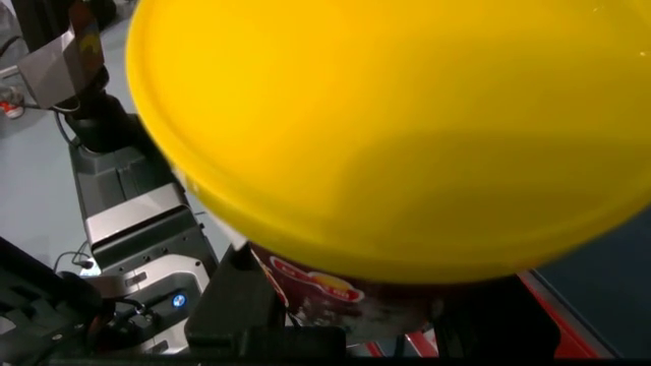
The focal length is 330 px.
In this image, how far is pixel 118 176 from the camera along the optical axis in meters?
0.57

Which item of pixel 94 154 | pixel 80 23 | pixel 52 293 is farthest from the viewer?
pixel 94 154

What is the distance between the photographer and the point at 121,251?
51.0 centimetres

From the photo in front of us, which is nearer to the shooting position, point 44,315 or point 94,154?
point 44,315

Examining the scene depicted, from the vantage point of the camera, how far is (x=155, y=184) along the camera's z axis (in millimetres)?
569

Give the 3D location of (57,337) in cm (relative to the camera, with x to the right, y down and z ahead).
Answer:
(-28.6, 16.2, 36.2)

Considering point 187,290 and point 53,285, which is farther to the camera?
point 187,290

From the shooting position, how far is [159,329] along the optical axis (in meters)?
0.46

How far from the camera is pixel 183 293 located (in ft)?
1.60

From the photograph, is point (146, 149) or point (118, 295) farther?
point (146, 149)

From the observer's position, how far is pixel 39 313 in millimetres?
332

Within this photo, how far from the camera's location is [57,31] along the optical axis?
17.04 inches

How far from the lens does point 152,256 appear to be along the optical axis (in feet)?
1.68

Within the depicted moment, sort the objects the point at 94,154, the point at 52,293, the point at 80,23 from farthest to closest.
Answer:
the point at 94,154 → the point at 80,23 → the point at 52,293

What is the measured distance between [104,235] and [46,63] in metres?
0.25

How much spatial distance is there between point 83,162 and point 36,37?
0.22 metres

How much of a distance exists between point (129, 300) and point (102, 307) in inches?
2.09

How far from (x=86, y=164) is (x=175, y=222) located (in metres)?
0.20

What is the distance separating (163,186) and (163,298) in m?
0.19

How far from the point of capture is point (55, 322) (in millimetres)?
348

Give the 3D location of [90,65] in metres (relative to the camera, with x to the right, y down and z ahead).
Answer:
(-0.341, -0.176, 0.488)

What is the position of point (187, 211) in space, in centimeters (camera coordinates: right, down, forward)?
(-22.1, 4.3, 54.6)

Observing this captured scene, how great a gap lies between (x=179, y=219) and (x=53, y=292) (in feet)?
0.72
